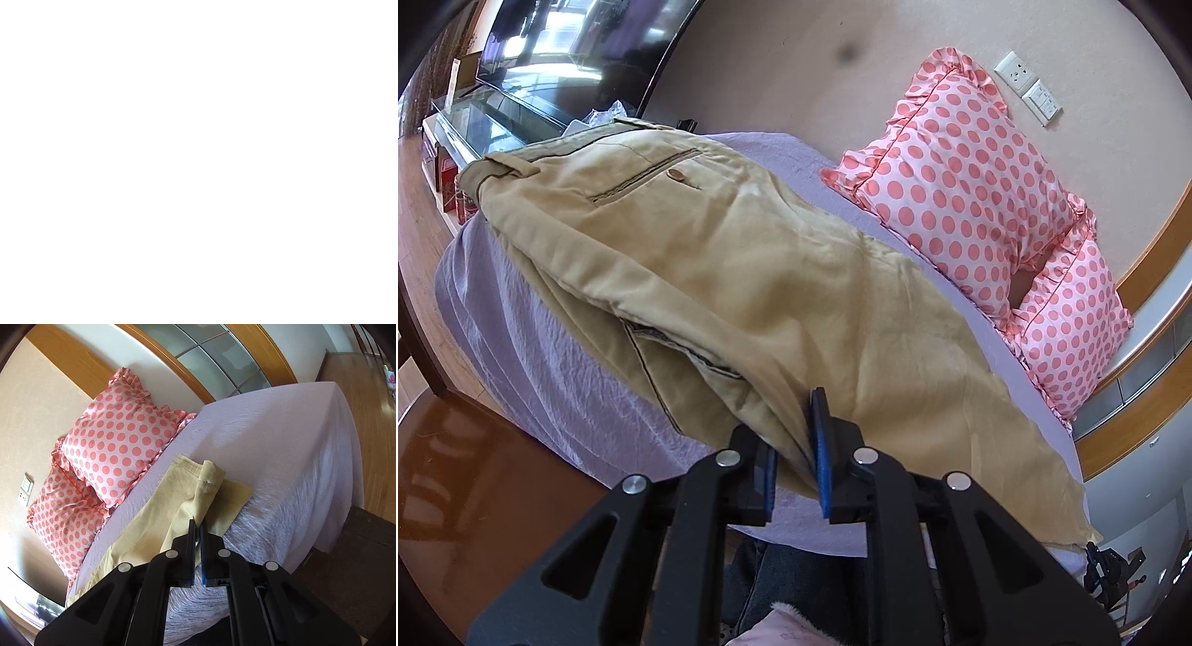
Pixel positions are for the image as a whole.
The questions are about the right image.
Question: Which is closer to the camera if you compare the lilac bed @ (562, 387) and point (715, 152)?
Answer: the lilac bed @ (562, 387)

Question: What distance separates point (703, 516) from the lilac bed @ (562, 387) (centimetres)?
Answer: ~14.1 centimetres

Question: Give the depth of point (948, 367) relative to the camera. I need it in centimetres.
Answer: ~25.3 centimetres

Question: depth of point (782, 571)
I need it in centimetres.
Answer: ~33.0 centimetres

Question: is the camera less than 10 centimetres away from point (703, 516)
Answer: yes

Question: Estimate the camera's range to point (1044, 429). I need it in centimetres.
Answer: ~40.5 centimetres

